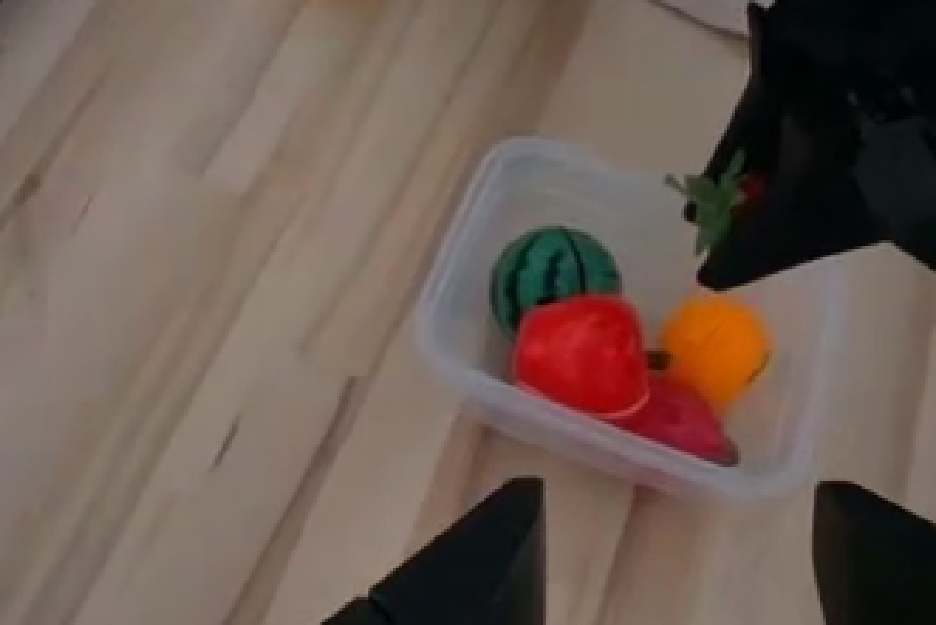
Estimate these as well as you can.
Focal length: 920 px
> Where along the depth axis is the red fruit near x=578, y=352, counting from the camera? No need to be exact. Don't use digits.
thirty-seven centimetres
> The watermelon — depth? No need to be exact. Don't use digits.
forty-one centimetres
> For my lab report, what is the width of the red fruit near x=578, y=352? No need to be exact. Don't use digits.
six centimetres
